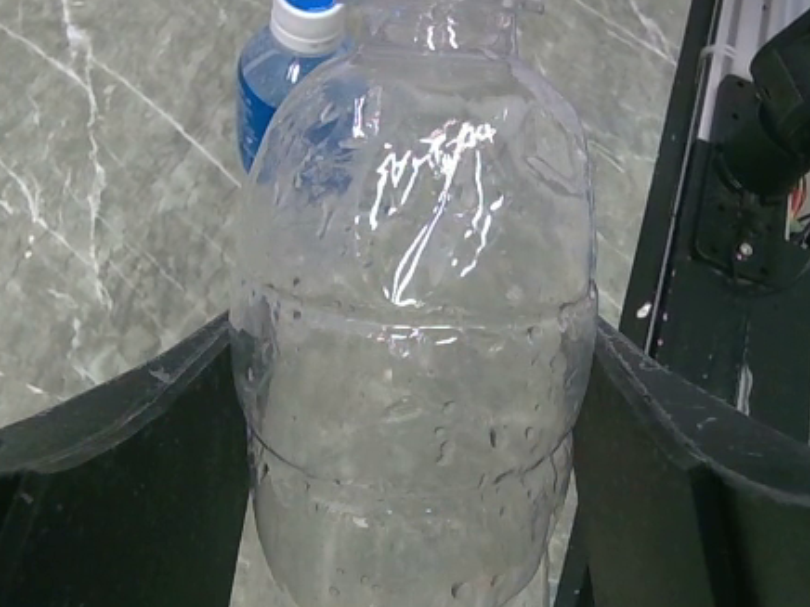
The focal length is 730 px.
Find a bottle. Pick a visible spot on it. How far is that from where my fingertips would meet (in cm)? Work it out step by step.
Where the fingertips would meet: at (420, 323), depth ~ 14.9 cm
Bottle: at (411, 314), depth ~ 10.5 cm
Ahead = object depth - fingertip depth = 10.5 - 14.9 = -4.4 cm
Right of the fingertips ~ 0.1 cm
Down from the fingertips ~ -0.6 cm
Distance = sqrt(ahead**2 + right**2 + down**2) = sqrt((-4.4)**2 + 0.1**2 + (-0.6)**2) = 4.4 cm
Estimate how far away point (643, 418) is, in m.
0.09
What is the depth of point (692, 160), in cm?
58.7
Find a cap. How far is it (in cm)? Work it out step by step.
Location: (305, 13)
Opposite edges: (272, 11), (342, 11)
Size in the image = 342 - 272 = 70 px
Real size ~ 2.9 cm
Depth = focal length * real size / size in the image = 730 * 2.9 / 70 = 30.2 cm
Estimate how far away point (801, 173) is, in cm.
54.0
